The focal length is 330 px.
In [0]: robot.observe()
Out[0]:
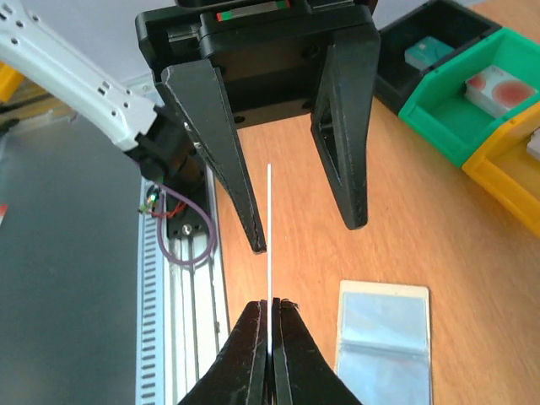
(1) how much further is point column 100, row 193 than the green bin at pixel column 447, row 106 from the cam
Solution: 7.8 centimetres
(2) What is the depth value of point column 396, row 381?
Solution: 36.2 centimetres
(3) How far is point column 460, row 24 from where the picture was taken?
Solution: 51.1 centimetres
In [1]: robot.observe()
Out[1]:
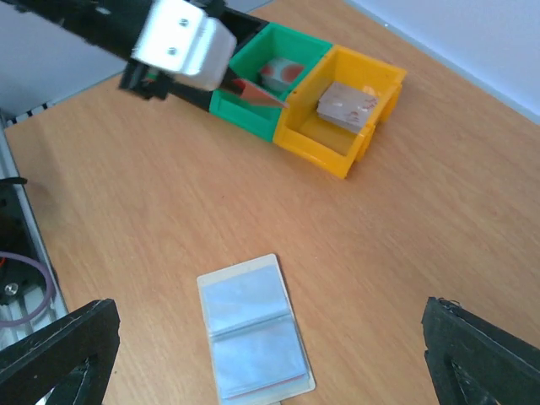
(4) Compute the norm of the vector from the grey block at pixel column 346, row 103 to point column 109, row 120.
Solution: 40.3 centimetres
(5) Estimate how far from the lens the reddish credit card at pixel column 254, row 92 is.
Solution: 32.5 centimetres
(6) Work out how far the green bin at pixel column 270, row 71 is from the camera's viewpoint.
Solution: 56.6 centimetres
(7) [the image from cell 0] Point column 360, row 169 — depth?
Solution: 13.2 centimetres
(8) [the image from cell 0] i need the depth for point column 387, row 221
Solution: 45.3 centimetres
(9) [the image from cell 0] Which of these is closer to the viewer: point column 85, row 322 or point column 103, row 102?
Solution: point column 103, row 102
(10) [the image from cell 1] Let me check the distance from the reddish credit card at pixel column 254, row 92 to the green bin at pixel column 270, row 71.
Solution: 26.7 centimetres
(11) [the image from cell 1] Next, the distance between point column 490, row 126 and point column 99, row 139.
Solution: 63.0 centimetres
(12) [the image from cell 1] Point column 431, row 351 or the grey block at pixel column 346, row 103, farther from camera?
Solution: the grey block at pixel column 346, row 103
